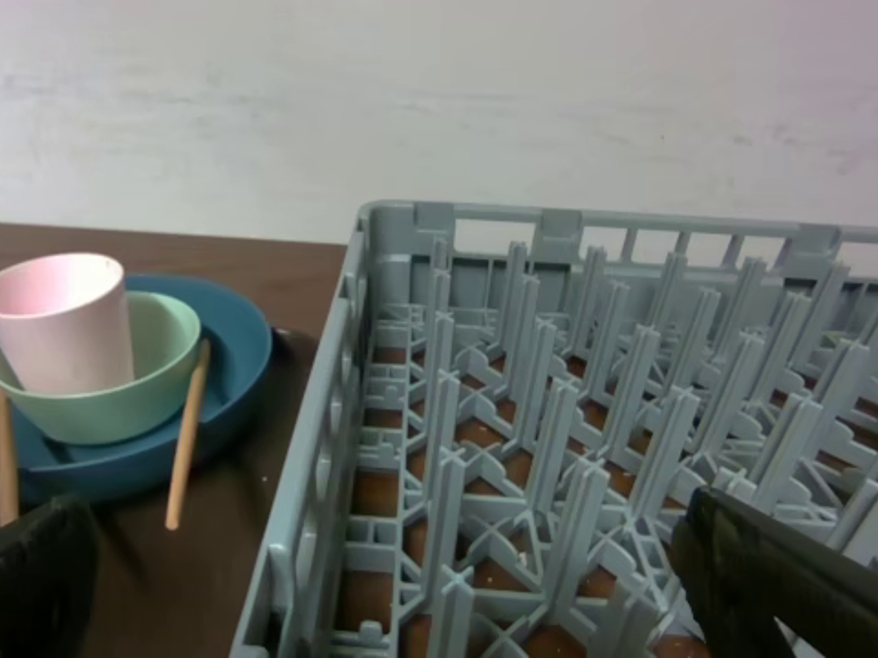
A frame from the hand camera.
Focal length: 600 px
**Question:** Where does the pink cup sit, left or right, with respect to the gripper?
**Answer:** Left

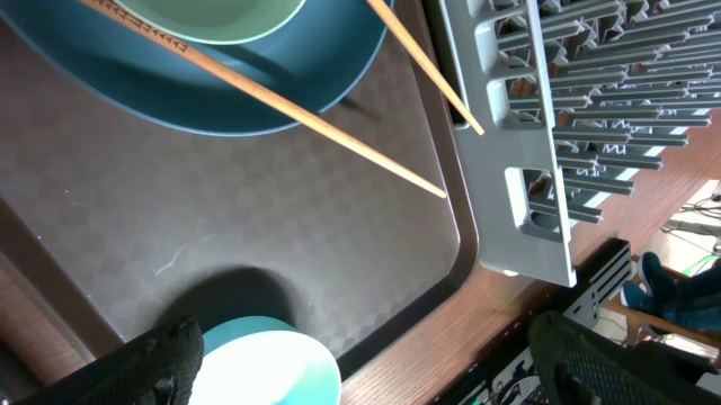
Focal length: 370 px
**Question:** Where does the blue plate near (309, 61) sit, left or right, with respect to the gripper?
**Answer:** Left

